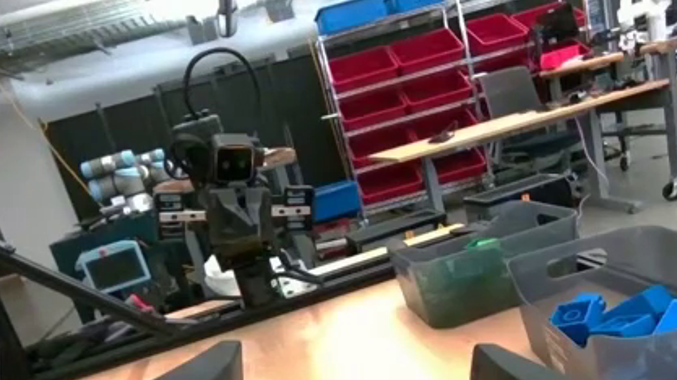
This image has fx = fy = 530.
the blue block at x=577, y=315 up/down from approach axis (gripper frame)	Down 0.139 m.
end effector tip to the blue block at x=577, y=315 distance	0.399 m.
